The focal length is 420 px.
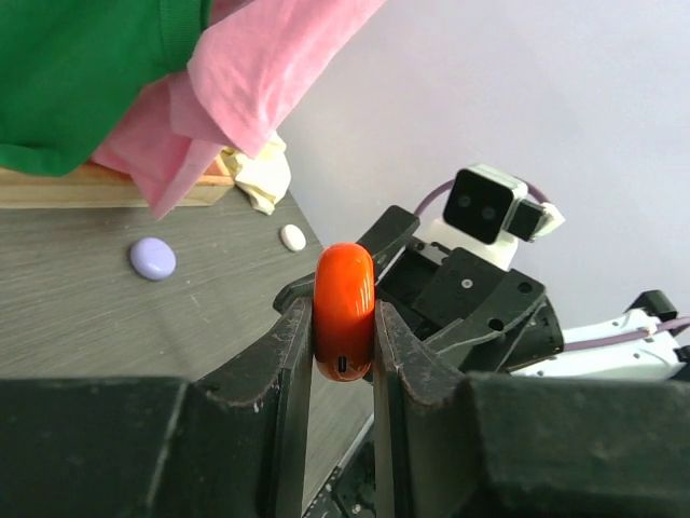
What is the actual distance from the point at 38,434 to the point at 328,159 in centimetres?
85.9

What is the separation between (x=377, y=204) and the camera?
2.756ft

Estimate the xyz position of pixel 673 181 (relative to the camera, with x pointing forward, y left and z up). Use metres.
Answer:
(0.651, -0.511, 0.123)

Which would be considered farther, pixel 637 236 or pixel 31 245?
pixel 637 236

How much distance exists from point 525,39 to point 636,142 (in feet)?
0.808

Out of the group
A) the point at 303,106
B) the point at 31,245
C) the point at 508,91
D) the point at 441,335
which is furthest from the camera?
the point at 303,106

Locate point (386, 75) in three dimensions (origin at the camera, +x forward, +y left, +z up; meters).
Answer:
(0.793, -0.077, 0.349)

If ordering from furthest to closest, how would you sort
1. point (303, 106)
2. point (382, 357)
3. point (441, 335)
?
point (303, 106)
point (441, 335)
point (382, 357)

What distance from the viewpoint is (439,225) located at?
0.294 meters

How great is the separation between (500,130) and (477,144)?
0.045 m

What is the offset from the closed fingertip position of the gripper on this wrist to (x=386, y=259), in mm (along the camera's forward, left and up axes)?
(101, -26, 18)

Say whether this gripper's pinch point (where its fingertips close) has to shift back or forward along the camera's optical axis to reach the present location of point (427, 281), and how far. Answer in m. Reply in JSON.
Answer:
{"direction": "forward", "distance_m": 0.122}

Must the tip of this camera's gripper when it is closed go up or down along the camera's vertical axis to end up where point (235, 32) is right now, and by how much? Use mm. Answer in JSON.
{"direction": "up", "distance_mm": 146}

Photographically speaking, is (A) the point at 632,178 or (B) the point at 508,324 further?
(A) the point at 632,178

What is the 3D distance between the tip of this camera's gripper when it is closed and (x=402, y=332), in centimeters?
4.3

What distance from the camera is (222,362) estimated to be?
477 millimetres

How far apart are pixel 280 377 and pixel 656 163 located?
0.781 m

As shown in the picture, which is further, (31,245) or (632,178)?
(632,178)

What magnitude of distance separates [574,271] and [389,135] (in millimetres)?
413

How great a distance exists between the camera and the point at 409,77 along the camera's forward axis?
0.779 m

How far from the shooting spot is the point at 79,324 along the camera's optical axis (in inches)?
14.43

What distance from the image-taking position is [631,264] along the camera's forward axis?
693mm

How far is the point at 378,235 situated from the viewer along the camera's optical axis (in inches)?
10.06

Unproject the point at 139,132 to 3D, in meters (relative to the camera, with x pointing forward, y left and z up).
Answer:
(0.363, 0.178, 0.111)

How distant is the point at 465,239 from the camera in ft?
0.926

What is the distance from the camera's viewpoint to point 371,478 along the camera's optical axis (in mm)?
555

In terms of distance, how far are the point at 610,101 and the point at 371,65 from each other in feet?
1.361
